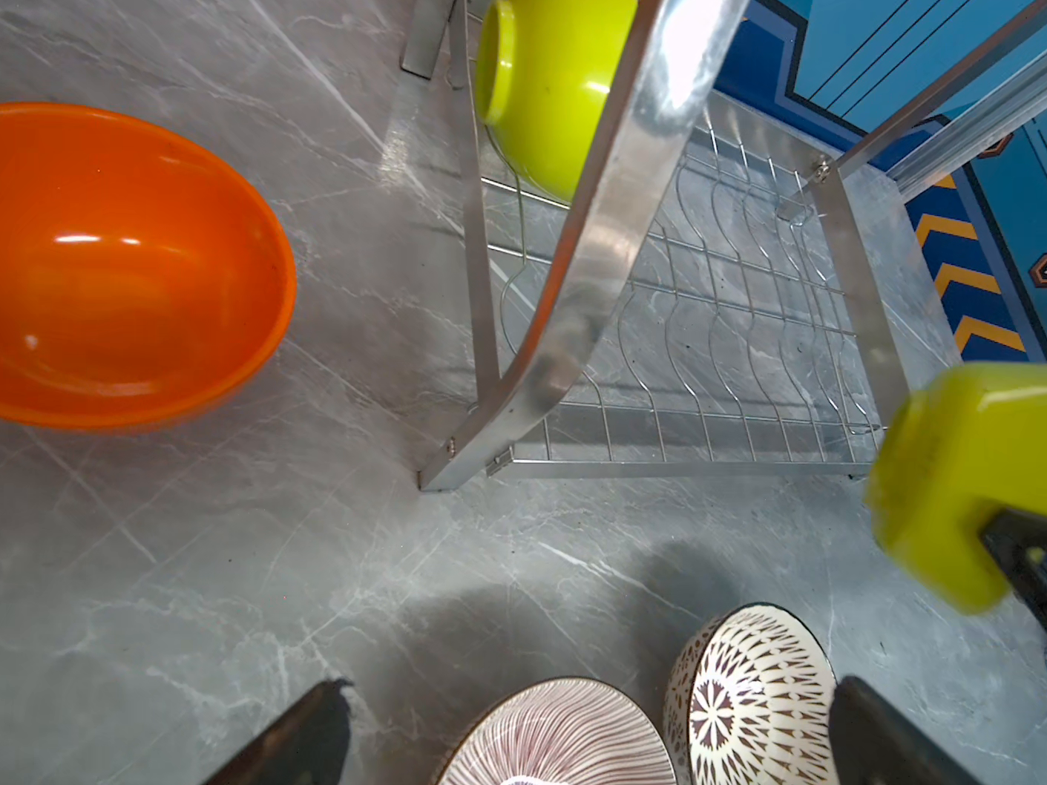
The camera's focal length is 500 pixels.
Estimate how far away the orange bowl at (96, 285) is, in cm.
17.0
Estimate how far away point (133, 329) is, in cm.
19.2
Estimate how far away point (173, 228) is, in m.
0.198
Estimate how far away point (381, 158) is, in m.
0.298
